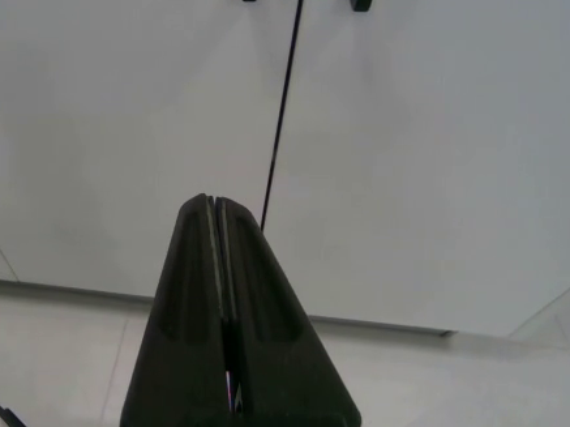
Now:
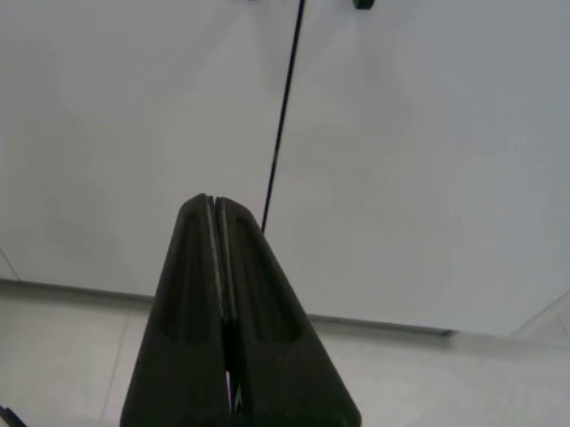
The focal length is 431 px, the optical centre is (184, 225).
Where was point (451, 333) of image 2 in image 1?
[450, 334]
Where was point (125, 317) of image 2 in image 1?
[124, 319]
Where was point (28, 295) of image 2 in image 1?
[27, 296]
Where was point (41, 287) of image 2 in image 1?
[40, 289]
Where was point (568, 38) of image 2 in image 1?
[563, 40]
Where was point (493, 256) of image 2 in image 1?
[491, 257]
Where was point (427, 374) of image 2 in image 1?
[425, 374]
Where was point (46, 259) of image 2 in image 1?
[45, 260]
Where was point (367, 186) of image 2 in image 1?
[365, 186]
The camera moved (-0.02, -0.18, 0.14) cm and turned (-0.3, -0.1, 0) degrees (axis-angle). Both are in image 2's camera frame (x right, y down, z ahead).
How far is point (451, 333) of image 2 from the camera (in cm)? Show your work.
In image 1: (450, 334)
Lens distortion: small
Without the rotation = (450, 334) rotated by (0.3, 0.1, 0) degrees = (451, 332)
Disparity in y = 332 − 333 = -1 px, too small to triangulate
Depth ≈ 77.6 cm
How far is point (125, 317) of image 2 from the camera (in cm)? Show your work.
In image 1: (124, 319)
Lens distortion: small
Without the rotation = (124, 319) rotated by (0.3, 0.1, 0) degrees = (125, 317)
Disparity in x = 125 − 125 = 0 px, too small to triangulate
Depth ≈ 79.9 cm
